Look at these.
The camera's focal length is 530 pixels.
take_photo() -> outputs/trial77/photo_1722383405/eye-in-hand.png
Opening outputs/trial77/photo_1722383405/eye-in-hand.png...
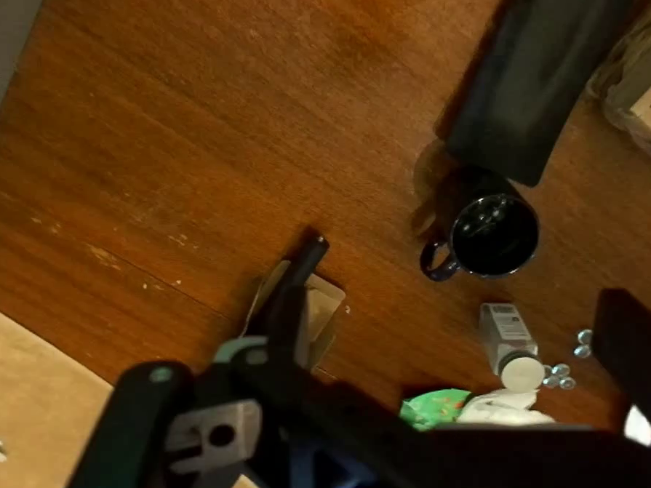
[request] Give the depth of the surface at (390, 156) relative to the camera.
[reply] 54.2 cm.
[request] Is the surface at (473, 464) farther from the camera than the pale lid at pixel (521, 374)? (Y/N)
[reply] N.
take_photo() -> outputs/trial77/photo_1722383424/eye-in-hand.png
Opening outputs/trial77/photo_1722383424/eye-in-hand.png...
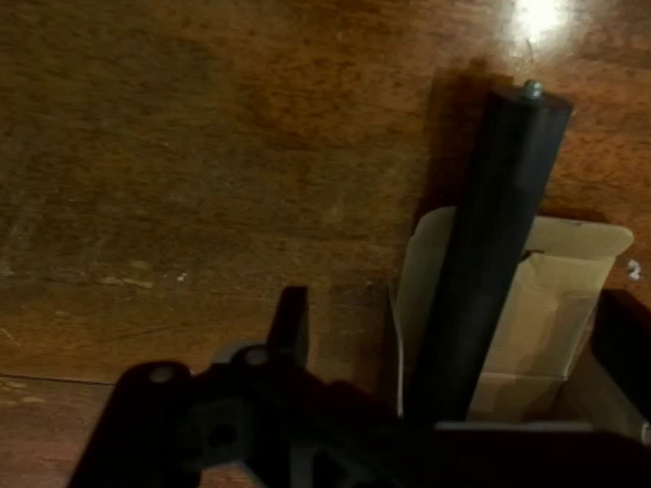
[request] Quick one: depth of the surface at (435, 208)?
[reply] 20.2 cm.
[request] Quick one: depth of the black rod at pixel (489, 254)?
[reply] 17.4 cm.
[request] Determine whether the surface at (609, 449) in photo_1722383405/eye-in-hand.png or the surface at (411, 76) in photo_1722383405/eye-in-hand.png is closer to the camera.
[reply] The surface at (609, 449) in photo_1722383405/eye-in-hand.png.
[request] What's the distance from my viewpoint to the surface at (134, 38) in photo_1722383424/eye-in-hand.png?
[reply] 17.0 cm.
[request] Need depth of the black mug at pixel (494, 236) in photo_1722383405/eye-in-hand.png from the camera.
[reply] 51.1 cm.
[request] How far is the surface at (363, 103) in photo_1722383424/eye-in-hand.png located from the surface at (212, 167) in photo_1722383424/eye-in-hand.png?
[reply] 5.8 cm.
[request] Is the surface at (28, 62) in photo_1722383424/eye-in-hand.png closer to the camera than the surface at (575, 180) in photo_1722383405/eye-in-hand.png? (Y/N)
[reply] Y.
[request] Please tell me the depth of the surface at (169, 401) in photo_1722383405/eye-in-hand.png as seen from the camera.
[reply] 10.1 cm.
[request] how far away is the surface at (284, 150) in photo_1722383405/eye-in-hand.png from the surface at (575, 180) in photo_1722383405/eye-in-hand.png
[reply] 30.0 cm.
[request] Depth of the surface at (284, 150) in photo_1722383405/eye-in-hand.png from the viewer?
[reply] 54.5 cm.
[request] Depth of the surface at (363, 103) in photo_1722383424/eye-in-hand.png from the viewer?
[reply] 18.1 cm.
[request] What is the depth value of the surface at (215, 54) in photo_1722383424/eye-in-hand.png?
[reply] 17.3 cm.
